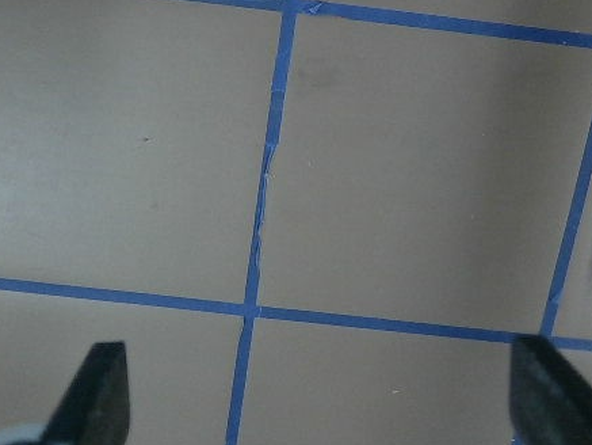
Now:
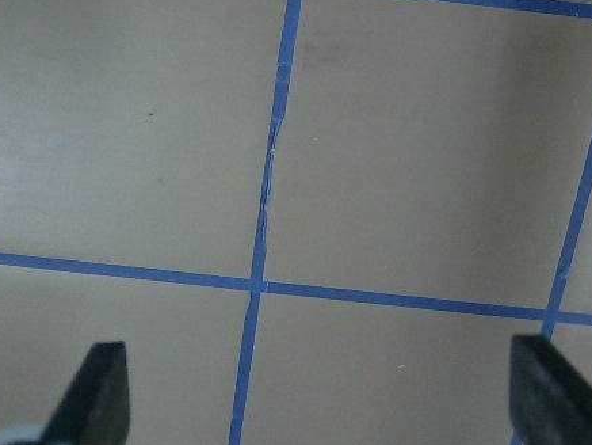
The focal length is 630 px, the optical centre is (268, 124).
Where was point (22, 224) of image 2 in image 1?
[16, 248]
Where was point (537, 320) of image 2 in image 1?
hidden
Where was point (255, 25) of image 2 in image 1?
[249, 52]
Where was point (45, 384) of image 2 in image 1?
[37, 410]
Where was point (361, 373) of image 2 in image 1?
[354, 399]
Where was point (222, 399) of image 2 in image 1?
[215, 425]
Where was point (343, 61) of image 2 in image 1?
[336, 88]
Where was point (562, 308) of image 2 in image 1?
[554, 333]
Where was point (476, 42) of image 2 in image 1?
[466, 70]
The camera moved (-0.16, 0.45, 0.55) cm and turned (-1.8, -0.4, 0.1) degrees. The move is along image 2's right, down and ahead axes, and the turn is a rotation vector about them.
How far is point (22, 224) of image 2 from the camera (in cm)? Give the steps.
In image 1: (16, 248)
Lens distortion: small
With the camera's turn undone = (16, 248) rotated by (1.8, 0.4, -0.1) degrees = (23, 228)
Disparity in y = 228 - 224 = 4 px, too small to triangulate
Estimated depth ~ 48.5 cm
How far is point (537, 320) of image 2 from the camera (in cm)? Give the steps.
In image 1: hidden, so can't triangulate
Estimated depth ~ 50.6 cm
